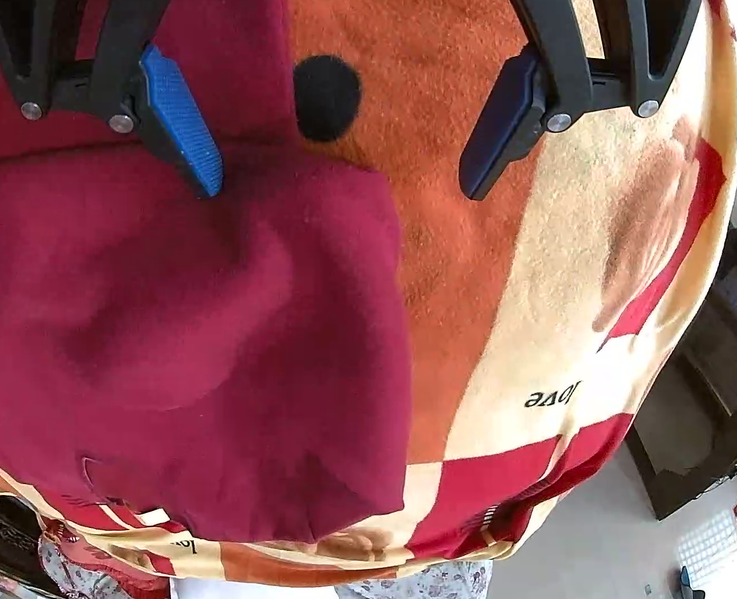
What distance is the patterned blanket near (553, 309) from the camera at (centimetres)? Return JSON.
{"value_cm": 16.7}
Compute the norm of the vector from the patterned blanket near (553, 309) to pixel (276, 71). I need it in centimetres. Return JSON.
{"value_cm": 16.8}
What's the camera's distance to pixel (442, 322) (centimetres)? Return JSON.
{"value_cm": 17.2}
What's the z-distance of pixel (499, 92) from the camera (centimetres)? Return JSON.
{"value_cm": 7.6}
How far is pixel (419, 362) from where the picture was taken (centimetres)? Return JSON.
{"value_cm": 18.6}
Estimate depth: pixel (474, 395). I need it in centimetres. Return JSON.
{"value_cm": 20.3}
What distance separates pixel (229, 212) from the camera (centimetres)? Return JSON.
{"value_cm": 11.1}
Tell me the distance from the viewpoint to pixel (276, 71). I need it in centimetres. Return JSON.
{"value_cm": 9.6}
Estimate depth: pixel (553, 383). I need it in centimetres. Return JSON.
{"value_cm": 20.6}
